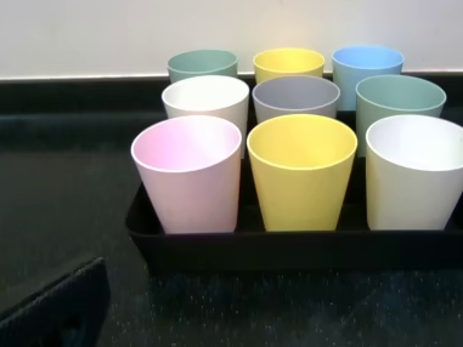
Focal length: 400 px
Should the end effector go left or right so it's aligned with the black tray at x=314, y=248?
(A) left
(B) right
B
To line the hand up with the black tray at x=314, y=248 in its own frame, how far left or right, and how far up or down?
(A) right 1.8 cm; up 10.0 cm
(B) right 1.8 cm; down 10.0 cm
B
